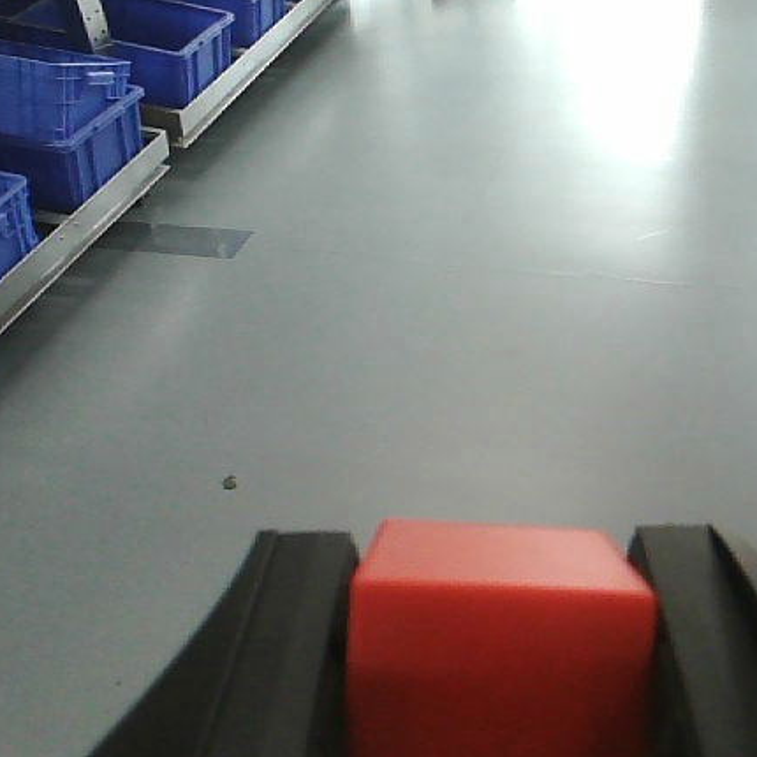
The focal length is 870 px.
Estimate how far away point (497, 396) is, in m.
1.70
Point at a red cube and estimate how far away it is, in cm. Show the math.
Location: (502, 638)
Endpoints: (350, 659), (649, 669)
Size in pixels = √((649 - 350)² + (669 - 659)²) = 299 px
True size ≈ 3.4 cm
Depth = focal length × true size / size in pixels = 870 × 3.4 / 299 = 9.9 cm
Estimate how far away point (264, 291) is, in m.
2.03
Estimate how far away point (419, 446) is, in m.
1.60
